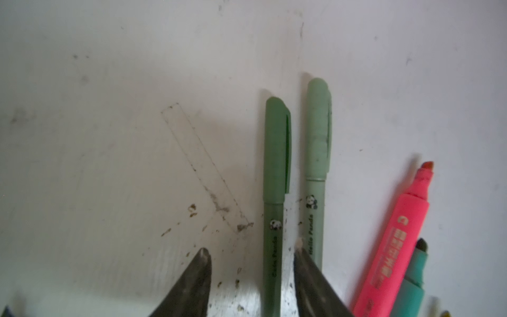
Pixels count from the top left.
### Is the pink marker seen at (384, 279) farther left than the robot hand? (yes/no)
no

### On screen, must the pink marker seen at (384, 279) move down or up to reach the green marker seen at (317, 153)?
up

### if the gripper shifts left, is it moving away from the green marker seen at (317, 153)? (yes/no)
yes

